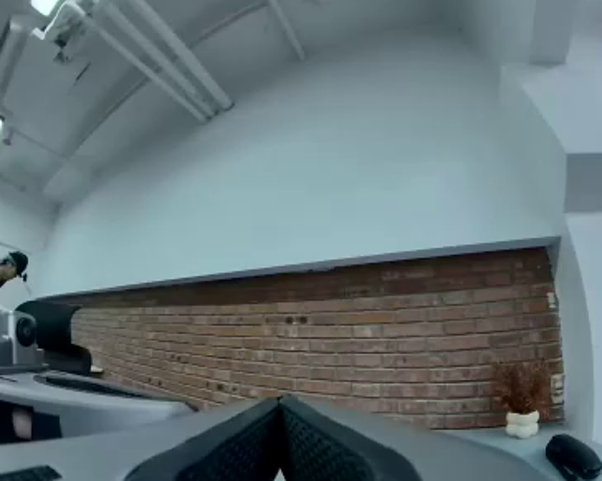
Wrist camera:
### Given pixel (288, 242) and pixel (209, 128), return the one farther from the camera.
pixel (209, 128)

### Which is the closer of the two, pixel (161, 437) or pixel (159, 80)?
pixel (161, 437)

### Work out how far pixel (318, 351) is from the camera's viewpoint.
roughly 3.3 feet

